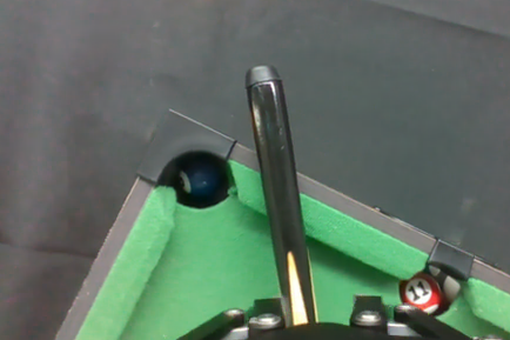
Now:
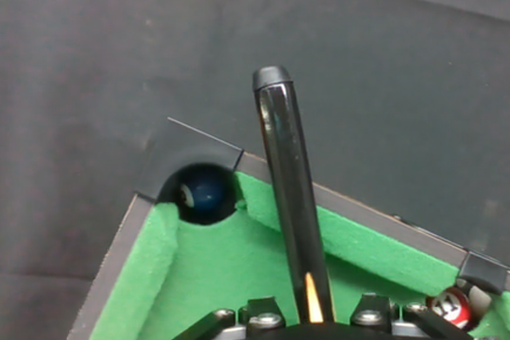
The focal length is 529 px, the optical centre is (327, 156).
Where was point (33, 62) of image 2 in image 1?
[50, 57]
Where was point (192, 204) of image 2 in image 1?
[189, 189]
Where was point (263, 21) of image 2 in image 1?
[261, 26]
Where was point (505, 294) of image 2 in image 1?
[471, 280]
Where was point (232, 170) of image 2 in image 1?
[225, 158]
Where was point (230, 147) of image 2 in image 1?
[224, 138]
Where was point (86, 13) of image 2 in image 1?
[100, 14]
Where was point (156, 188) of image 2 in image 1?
[156, 172]
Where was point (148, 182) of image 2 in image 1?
[149, 166]
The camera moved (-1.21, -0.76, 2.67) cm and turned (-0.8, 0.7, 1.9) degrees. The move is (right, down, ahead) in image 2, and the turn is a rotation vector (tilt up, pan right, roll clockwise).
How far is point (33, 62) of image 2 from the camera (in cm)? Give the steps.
Same point in image 1: (50, 57)
Lens distortion: small
Corrected for the turn = (50, 57) rotated by (0.8, -0.7, -1.9) degrees = (38, 58)
Shift in x = 38 - 33 = 5 px, too small to triangulate
Estimated depth ≈ 30.6 cm
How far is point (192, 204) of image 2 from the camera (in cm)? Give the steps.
Same point in image 1: (189, 189)
Lens distortion: small
Corrected for the turn = (189, 189) rotated by (0.8, -0.7, -1.9) degrees = (183, 186)
Shift in y = 186 - 204 = -18 px
Pixels from centre = 186 - 156 = 30 px
Depth = (focal length * move down - pixels from centre * move ahead) / shift = (529 * (-0.76) - 30 * 2.67) / (-18) = (-402.04 - 80.1) / (-18) = -482.14 / (-18) = 26.8 cm
